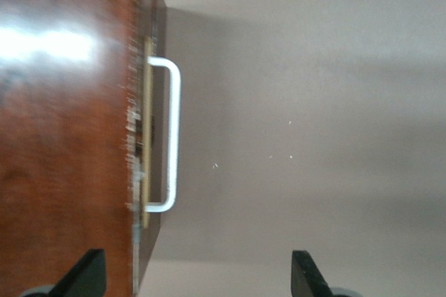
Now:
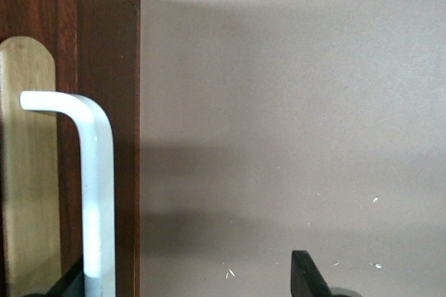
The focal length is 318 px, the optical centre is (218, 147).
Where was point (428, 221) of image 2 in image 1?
[314, 132]
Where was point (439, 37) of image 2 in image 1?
[319, 41]
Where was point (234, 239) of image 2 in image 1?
[217, 146]
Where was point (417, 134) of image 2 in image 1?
[309, 89]
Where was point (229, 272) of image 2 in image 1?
[214, 164]
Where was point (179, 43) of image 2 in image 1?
[189, 35]
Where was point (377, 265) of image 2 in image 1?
[290, 156]
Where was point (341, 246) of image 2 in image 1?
[273, 147]
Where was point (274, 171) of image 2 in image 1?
[239, 108]
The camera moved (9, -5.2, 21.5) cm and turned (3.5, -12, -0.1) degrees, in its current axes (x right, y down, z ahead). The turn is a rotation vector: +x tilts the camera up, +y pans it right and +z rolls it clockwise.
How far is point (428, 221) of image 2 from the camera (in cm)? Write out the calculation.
Same point in image 1: (314, 132)
Lens distortion: small
Corrected for the turn = (314, 132) rotated by (-3.5, 12, 0.1) degrees = (393, 151)
Parallax in y = 151 - 221 = -70 px
Pixels from centre = 151 - 147 = 4 px
Depth = (focal length · move down - pixels from centre · move ahead) / parallax = (318 · (-5.2) - 4 · 21.5) / (-70) = (-1653.6 - 86) / (-70) = -1739.6 / (-70) = 24.9 cm
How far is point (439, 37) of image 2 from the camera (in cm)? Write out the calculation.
Same point in image 1: (319, 41)
Lens distortion: small
Corrected for the turn = (319, 41) rotated by (-3.5, 12, 0.1) degrees = (396, 54)
Parallax in x = 396 - 439 = -43 px
Pixels from centre = 396 - 218 = 178 px
Depth = (focal length · move right - pixels from centre · move ahead) / parallax = (318 · 9 - 178 · 21.5) / (-43) = (2862 - 3827) / (-43) = -965 / (-43) = 22.4 cm
